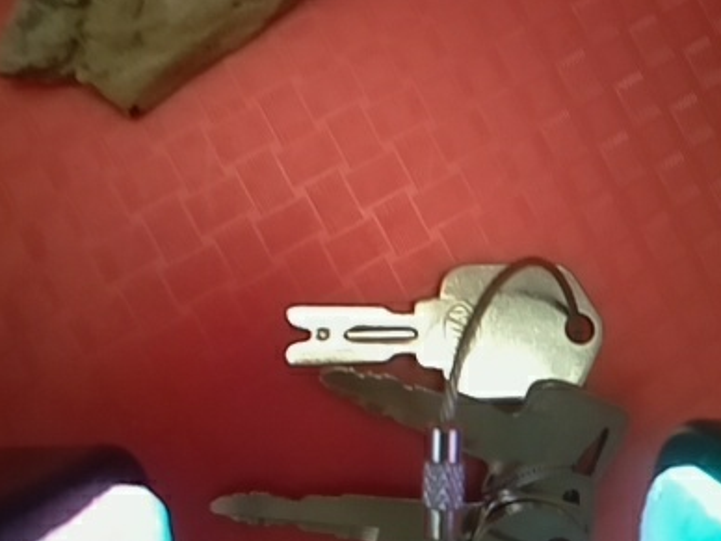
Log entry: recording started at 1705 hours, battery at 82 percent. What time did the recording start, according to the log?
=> 1705 hours
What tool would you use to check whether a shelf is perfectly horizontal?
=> A spirit level
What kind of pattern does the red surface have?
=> It has a woven, basket-like pattern of interlocking rectangles.
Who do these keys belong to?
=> The photo doesn't show who owns the keys, so I can't tell.
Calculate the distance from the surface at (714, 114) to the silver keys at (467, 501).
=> Just about 81 millimeters.
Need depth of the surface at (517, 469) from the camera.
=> About 98 millimeters from the camera.
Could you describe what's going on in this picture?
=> A bunch of metal keys with a wire loop lies on a red textured surface. A crumpled-looking, tan-brown object sits in the top left corner. Dark shapes with bright bluish-white patches, probably the gripper's fingers, show at the bottom left and right edges.
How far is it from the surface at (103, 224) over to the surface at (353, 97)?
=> Roughly 45 millimeters in a straight line.
